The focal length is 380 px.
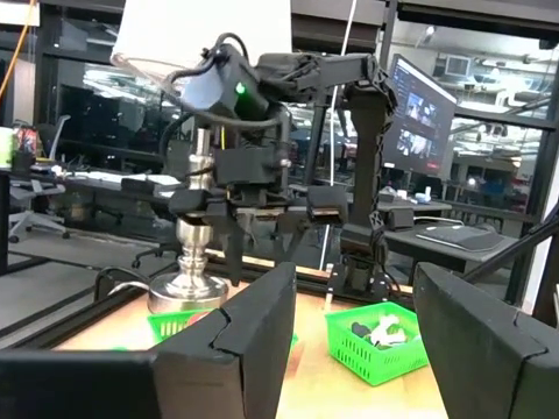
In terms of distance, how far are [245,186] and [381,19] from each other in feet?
10.695

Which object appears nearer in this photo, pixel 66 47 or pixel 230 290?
pixel 230 290

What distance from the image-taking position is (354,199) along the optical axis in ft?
2.282

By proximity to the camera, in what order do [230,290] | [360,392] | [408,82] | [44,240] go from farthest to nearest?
1. [44,240]
2. [408,82]
3. [230,290]
4. [360,392]

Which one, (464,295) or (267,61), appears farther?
(267,61)

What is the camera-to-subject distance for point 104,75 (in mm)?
3754

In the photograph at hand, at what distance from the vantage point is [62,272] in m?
3.001

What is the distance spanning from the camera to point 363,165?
67.1 centimetres

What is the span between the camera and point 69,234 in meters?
3.838

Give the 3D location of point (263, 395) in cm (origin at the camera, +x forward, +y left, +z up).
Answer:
(7.2, 0.3, -3.6)

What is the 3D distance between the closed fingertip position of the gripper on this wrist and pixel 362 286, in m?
0.669

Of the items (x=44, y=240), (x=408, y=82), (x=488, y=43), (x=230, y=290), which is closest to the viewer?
(x=230, y=290)

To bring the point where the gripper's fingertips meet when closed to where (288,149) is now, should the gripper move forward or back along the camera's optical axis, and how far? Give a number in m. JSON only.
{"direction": "forward", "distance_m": 0.307}

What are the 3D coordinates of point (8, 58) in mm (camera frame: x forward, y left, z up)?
(3810, 2524, 1415)

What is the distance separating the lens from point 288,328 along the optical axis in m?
0.093

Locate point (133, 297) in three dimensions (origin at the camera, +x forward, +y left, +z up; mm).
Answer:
(642, 237, -145)

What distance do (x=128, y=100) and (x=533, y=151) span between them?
12.561 feet

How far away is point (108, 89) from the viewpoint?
3.758 m

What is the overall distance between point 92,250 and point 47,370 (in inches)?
153.52

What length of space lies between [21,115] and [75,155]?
0.603 m

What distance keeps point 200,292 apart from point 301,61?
0.378 meters

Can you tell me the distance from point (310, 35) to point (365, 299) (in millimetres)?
3022

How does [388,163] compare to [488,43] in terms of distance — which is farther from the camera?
[488,43]

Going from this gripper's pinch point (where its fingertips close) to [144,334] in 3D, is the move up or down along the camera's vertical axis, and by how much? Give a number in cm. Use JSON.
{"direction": "down", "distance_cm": 15.3}

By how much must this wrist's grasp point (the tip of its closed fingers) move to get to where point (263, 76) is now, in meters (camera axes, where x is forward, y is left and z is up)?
(0.315, 0.038, 0.168)

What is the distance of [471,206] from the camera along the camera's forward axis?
3.317 m

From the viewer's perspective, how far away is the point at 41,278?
2.866 m
